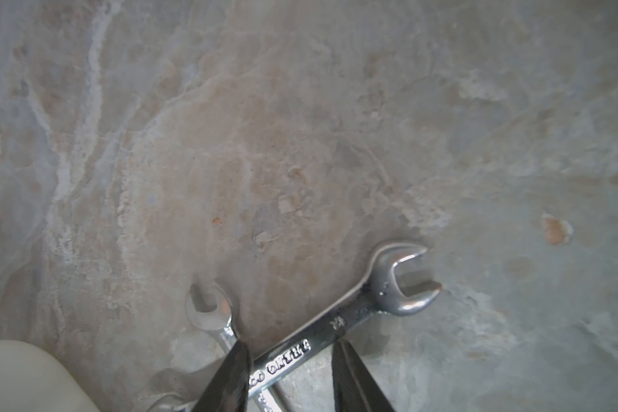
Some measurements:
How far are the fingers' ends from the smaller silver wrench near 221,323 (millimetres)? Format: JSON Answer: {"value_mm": 35}
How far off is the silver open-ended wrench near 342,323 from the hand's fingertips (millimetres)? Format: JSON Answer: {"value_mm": 22}
